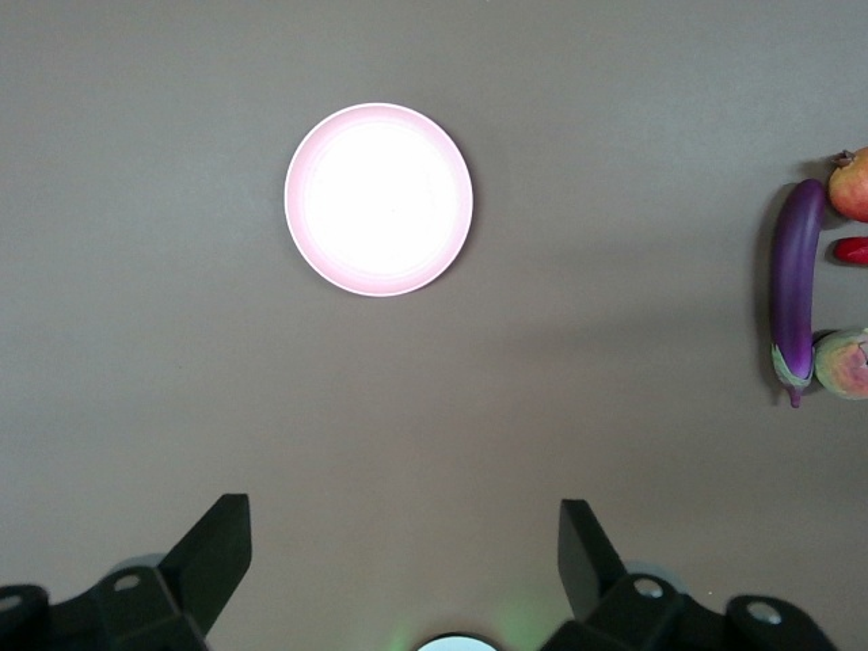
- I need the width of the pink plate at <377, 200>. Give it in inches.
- 7.7 inches
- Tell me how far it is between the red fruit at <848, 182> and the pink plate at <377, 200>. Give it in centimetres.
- 47.7 centimetres
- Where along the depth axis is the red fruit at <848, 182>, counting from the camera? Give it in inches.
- 20.5 inches
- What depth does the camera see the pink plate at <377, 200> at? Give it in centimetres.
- 56.9 centimetres
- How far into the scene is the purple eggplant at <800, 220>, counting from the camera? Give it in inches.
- 21.3 inches
